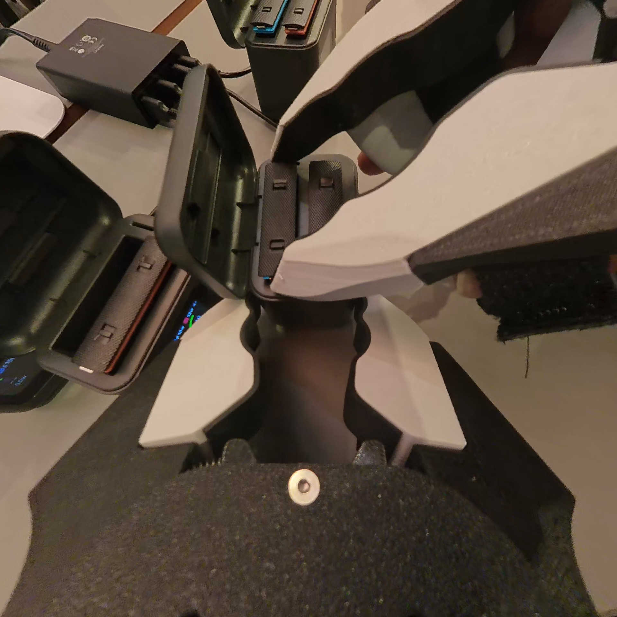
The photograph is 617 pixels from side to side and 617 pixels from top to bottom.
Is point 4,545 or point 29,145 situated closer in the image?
point 29,145

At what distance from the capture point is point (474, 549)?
0.138ft

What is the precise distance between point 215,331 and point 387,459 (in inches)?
2.67

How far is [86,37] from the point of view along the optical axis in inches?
8.37

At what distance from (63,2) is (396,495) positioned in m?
0.526

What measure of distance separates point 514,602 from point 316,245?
76mm

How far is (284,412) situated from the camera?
0.136m

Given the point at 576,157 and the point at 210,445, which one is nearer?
the point at 576,157

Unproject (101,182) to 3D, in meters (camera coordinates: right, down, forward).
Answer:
(-0.157, -0.096, 0.197)

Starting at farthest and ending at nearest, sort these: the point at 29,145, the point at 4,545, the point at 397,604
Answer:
1. the point at 4,545
2. the point at 29,145
3. the point at 397,604

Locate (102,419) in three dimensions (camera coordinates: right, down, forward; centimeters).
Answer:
(-5.1, 2.8, 6.4)

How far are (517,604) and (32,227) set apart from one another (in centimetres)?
16.8

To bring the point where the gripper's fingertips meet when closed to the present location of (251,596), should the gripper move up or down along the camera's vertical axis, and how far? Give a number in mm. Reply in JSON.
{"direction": "down", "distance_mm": 51}

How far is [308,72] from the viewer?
167 mm

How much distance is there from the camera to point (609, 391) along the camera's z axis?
129mm

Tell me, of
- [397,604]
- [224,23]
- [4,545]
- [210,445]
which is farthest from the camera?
[224,23]

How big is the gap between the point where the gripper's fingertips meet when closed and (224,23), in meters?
0.167

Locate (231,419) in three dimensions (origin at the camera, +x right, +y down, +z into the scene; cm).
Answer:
(-2.0, 2.8, 6.6)

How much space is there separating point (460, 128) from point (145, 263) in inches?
4.45

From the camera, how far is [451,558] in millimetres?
41

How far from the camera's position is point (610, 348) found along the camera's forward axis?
0.136 meters

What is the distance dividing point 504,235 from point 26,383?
0.198 m

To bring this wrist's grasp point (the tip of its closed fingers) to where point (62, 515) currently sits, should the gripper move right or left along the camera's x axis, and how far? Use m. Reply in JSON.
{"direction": "left", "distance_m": 0.045}

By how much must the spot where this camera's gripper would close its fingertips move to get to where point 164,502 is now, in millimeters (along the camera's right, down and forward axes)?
(-25, 44, -97)

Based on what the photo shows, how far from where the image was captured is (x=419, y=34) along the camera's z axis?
0.228ft

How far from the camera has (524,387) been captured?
0.435ft
